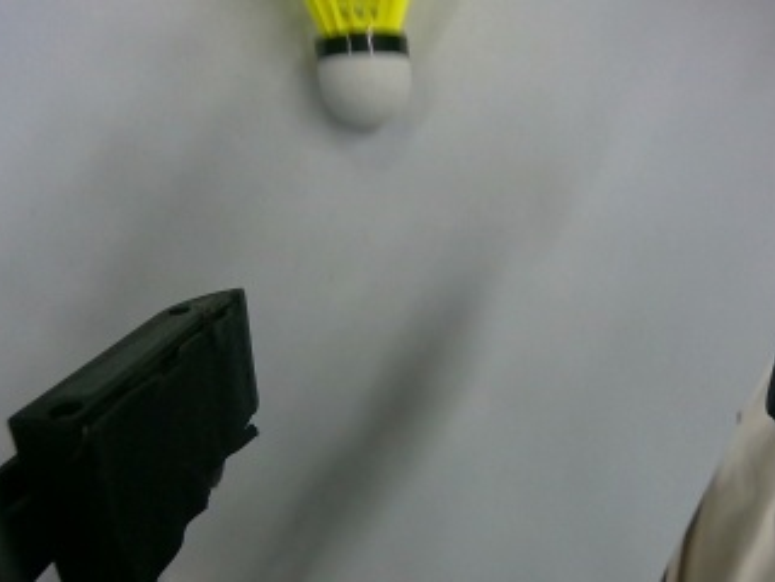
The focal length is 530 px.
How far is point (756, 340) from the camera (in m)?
0.197
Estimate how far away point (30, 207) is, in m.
0.145
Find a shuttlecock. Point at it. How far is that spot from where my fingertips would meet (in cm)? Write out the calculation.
Where the fingertips would meet: at (510, 321), depth ≈ 11.2 cm
Shuttlecock: at (364, 69), depth ≈ 14.1 cm
Forward = object depth - fingertip depth = 14.1 - 11.2 = 2.9 cm
Right of the fingertips ≈ -3.6 cm
Down from the fingertips ≈ -6.6 cm
Distance = sqrt(forward^2 + right^2 + down^2) = sqrt(2.9^2 + (-3.6)^2 + (-6.6)^2) = 8.1 cm
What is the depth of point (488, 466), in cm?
17.5
